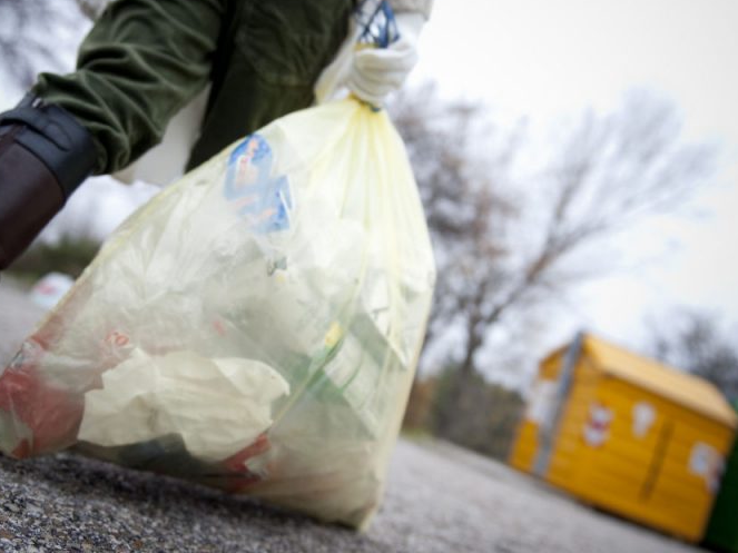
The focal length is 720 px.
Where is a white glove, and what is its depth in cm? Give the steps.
Position in the image: (386, 62)
Edges: (358, 97), (423, 16)
Size in the image = √((423 - 358)² + (97 - 16)²) = 104 px
Real size ≈ 15.4 cm
Distance = focal length × real size / size in the image = 720 × 15.4 / 104 = 106.6 cm
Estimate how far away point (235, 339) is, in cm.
84.6
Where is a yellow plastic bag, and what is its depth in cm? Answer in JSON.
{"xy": [242, 325], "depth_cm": 85.0}
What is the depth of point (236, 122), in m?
1.085
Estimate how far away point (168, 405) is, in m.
0.815
